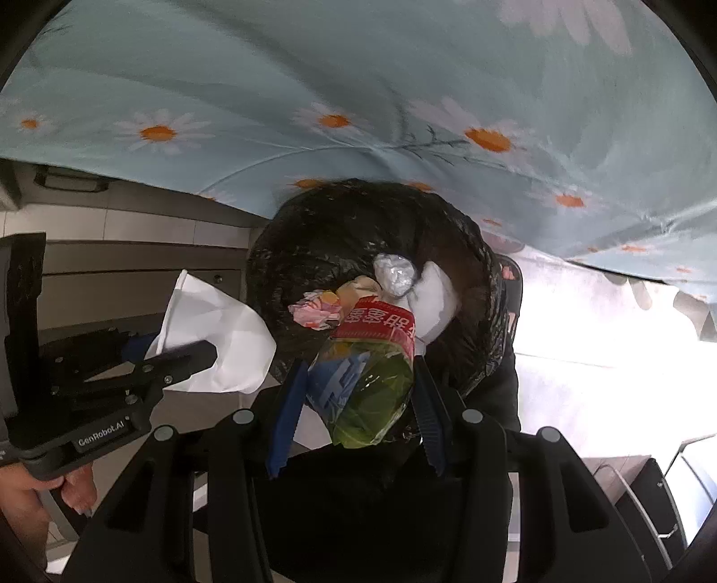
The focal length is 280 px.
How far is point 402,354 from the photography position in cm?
11.0

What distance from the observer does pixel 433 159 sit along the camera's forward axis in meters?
0.142

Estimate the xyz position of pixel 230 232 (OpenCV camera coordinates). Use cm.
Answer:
(-43.0, -22.7, 86.4)

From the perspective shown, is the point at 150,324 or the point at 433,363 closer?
the point at 433,363

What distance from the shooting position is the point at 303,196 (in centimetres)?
24.6

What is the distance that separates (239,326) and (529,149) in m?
0.193

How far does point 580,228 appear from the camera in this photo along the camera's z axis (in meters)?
0.157

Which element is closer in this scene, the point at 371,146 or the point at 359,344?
the point at 359,344

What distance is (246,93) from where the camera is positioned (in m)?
0.086

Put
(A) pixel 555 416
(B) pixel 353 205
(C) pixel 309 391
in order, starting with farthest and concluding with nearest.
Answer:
(A) pixel 555 416 → (B) pixel 353 205 → (C) pixel 309 391

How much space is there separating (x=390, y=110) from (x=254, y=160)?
121 millimetres

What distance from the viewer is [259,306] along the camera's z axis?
28.8cm

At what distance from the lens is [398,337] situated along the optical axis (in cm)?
11.5

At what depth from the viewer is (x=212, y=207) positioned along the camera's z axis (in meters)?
0.763

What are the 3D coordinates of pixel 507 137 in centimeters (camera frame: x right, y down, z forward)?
(6.3, -6.6, 8.7)

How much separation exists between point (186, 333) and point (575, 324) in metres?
0.855

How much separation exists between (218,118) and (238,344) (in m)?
0.139

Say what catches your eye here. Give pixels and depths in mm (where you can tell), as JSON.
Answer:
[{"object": "bright white floor", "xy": [605, 341]}, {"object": "red band", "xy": [378, 320]}, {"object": "pink crumpled wrapper", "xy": [314, 310], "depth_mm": 323}]
